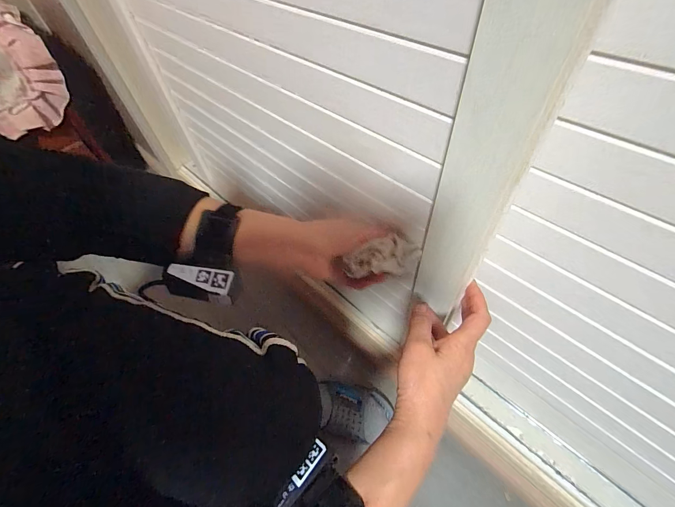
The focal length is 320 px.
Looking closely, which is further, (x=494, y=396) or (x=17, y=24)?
(x=17, y=24)

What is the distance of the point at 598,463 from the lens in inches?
17.25

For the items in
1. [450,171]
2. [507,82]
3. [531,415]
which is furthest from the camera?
[531,415]

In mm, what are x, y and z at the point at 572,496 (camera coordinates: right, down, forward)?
(317, 328, 435)

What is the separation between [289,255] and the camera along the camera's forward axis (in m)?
0.34

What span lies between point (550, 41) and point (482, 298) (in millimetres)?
234

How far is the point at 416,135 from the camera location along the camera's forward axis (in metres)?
0.27

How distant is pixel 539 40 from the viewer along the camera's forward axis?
0.529ft

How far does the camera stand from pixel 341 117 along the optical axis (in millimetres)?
323

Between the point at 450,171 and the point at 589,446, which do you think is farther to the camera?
the point at 589,446

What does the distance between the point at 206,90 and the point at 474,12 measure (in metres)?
0.46

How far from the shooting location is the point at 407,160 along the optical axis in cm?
29.6

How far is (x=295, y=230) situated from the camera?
0.34 metres

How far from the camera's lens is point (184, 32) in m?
0.45

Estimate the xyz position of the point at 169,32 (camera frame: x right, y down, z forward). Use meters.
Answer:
(-0.253, -0.333, 0.488)

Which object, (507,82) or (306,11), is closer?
(507,82)

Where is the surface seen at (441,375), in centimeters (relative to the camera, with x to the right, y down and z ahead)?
(9.2, 10.8, 28.8)

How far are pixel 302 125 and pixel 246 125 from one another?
5.96 inches

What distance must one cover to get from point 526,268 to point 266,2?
0.35 metres

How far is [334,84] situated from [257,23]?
110 millimetres

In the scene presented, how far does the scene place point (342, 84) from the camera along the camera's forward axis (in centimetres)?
29.5

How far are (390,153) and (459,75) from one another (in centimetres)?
10.0

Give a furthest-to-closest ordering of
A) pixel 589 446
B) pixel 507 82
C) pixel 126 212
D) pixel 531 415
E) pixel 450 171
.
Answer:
pixel 531 415, pixel 589 446, pixel 126 212, pixel 450 171, pixel 507 82
